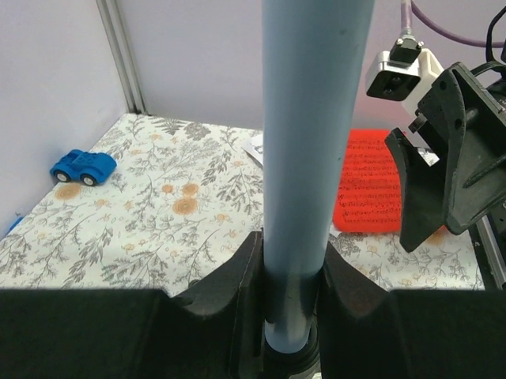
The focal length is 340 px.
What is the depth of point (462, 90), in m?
0.251
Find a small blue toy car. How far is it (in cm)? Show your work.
Pixel: (83, 166)
Opposite edges: (55, 164), (112, 171)
Size in the image = √((112 - 55)² + (171 - 164)²) = 57 px
True size ≈ 9.2 cm
Depth = focal length · true size / size in the image = 340 · 9.2 / 57 = 54.9 cm
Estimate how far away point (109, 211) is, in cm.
54.3
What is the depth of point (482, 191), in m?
0.238
